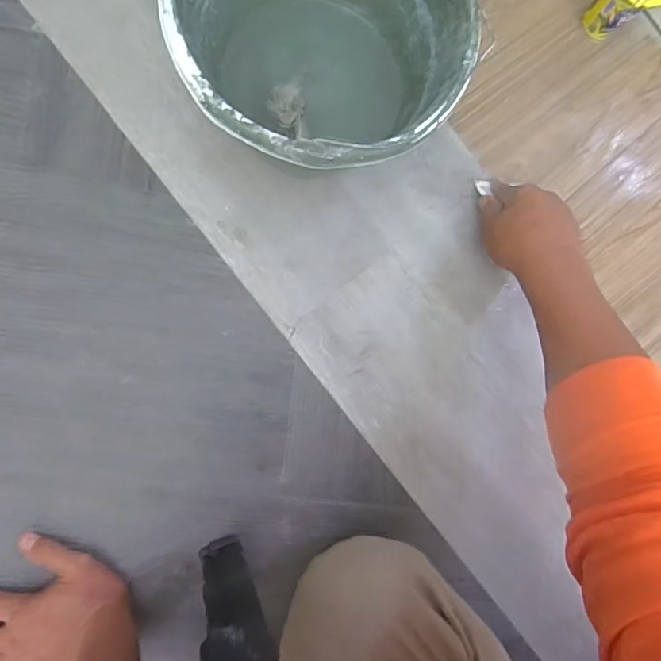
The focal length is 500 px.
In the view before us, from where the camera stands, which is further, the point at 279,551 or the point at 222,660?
the point at 279,551

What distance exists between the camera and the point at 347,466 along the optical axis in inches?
21.23

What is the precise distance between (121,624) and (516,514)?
1.347 ft

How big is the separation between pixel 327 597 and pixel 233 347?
0.839 ft

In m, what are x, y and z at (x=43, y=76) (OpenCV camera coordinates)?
(-0.296, -0.262, 0.528)

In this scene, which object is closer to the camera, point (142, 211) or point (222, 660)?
point (222, 660)

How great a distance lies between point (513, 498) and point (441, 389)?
0.475 ft

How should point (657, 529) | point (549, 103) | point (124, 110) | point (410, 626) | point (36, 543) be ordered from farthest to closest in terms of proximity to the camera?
1. point (549, 103)
2. point (124, 110)
3. point (36, 543)
4. point (410, 626)
5. point (657, 529)

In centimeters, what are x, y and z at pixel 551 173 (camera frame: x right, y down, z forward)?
(26.4, -18.8, 60.0)

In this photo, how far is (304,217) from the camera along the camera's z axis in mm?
552

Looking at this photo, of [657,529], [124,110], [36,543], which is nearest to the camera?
[657,529]

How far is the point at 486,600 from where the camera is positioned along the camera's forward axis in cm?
55.8

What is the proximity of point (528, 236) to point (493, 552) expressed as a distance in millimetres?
349

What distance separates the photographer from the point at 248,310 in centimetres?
53.9

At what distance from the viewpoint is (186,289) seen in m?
0.531

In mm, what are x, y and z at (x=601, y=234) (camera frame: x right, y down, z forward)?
(327, -116, 603)

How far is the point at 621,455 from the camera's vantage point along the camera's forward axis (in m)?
0.339

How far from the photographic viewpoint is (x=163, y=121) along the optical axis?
0.537 m

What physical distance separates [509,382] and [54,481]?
48.1 centimetres

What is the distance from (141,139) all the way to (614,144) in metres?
0.547

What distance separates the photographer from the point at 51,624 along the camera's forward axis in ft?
1.501

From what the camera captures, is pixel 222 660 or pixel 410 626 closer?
pixel 222 660

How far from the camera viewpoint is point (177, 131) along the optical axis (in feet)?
1.766
